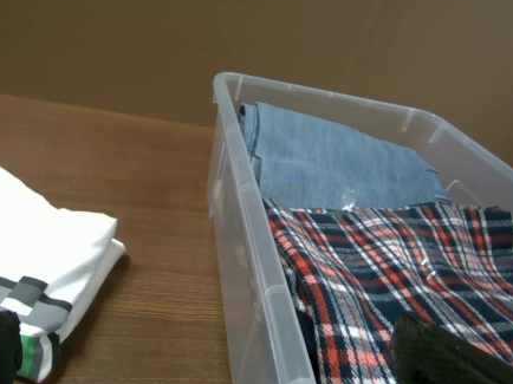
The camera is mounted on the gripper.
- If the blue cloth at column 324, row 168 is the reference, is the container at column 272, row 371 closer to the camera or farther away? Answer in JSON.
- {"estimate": "closer"}
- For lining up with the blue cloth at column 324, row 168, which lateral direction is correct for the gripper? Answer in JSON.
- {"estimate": "right"}
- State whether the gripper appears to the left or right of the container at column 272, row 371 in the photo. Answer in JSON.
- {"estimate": "left"}
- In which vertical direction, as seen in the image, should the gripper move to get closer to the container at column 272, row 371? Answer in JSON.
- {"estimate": "down"}
